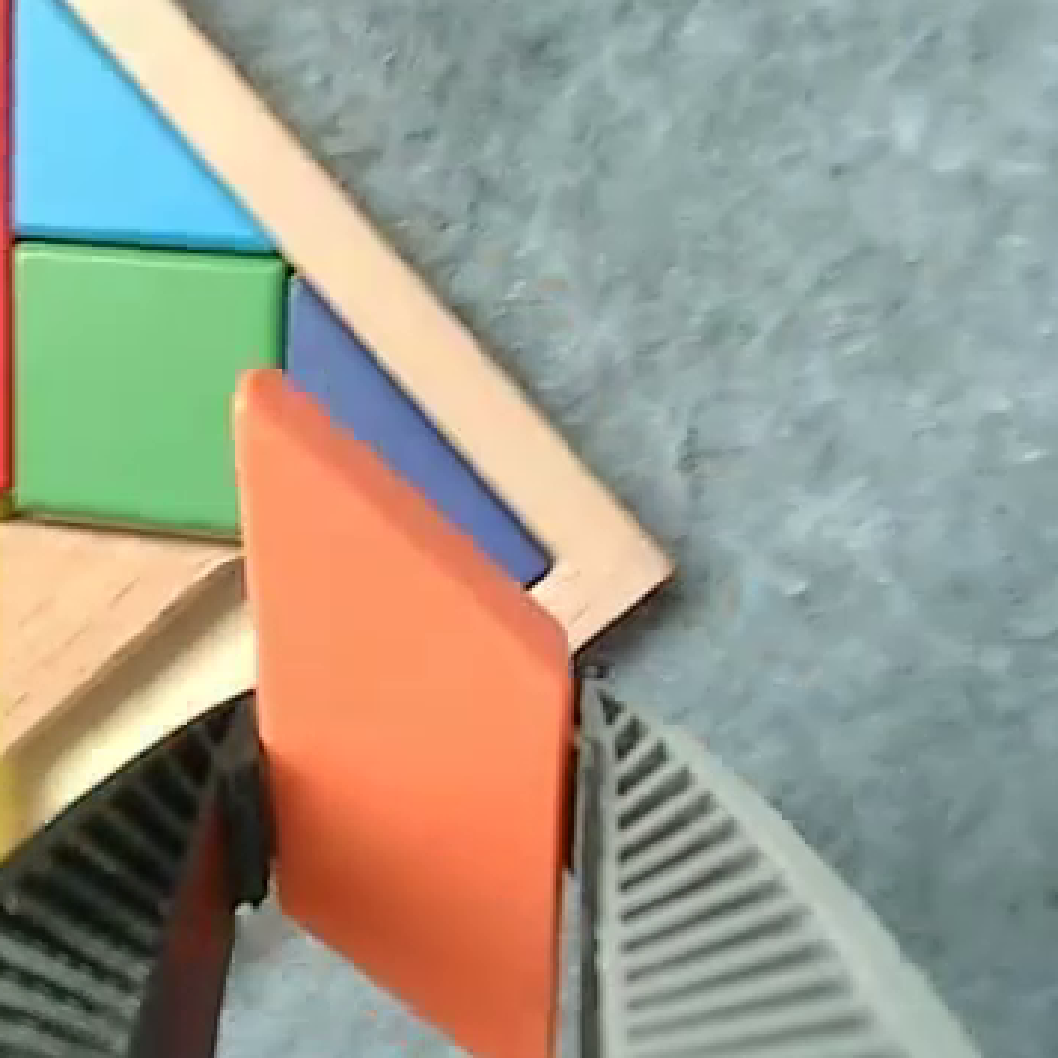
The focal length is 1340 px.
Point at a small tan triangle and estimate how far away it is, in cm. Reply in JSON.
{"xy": [75, 592], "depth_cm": 17.5}
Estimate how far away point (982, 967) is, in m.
0.17
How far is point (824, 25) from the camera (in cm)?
15.6
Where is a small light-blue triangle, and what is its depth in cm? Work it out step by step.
Pixel: (102, 170)
Edge pixels: (12, 219), (147, 102)
Span in pixels = √((147 - 12)² + (219 - 102)²) = 179 px
Physical span ≈ 2.2 cm
Distance from the camera = focal length × physical span / span in pixels = 1340 × 2.2 / 179 = 16.5 cm
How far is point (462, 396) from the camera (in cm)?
16.2
